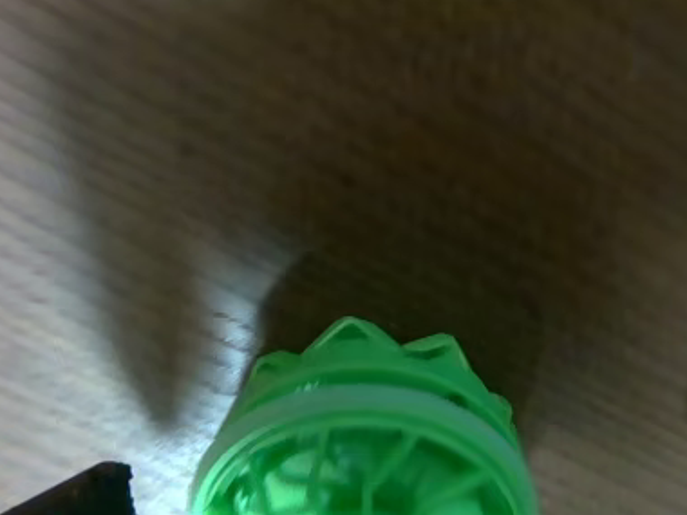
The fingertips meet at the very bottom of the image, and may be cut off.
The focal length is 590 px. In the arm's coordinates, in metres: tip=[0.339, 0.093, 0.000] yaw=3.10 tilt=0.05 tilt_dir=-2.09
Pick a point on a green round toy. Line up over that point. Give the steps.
Green round toy: at (362, 505)
Going straight down, the gripper lands at: (400, 495)
Gap right in the image: about -0.005 m
Gap up in the image: about 0.010 m
Image right, in the arm's axes = (cos(yaw), sin(yaw)) = (cos(3.10), sin(3.10)) = (-0.999, 0.042)
Image up, in the arm's axes = (-sin(yaw), cos(yaw)) = (-0.042, -0.999)
Move = gap right * image right + gap up * image up = -0.005 * (-0.999, 0.042) + 0.010 * (-0.042, -0.999) = (0.005, -0.010) m
Target = tip + move = (0.339, 0.093) + (0.005, -0.010) = (0.344, 0.083) m
Distance to move = sqrt(0.005^2 + (-0.010)^2) = 0.011 m
Lined up to begin with (within 0.02 m)? 0.011 < 0.02, so yes
